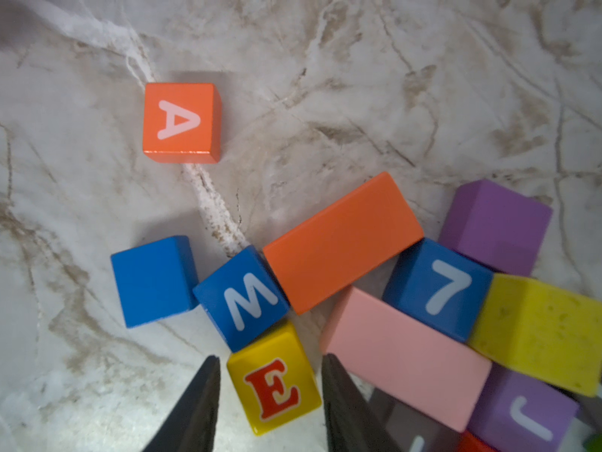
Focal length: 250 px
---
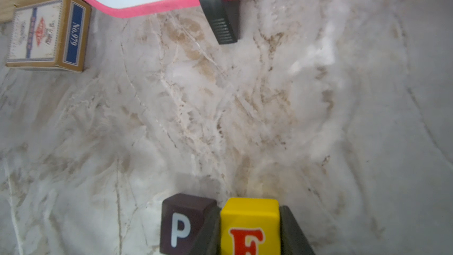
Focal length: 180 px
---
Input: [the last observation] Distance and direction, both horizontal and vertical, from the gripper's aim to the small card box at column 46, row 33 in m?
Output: 0.185 to the left, 0.077 up
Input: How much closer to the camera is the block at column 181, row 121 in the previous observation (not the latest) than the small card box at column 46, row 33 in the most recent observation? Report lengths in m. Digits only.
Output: 0.053
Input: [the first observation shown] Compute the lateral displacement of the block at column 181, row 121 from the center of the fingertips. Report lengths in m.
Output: 0.039 to the left
